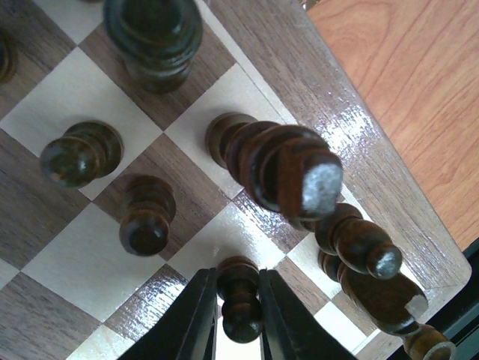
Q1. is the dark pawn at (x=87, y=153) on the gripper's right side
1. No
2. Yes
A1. 1

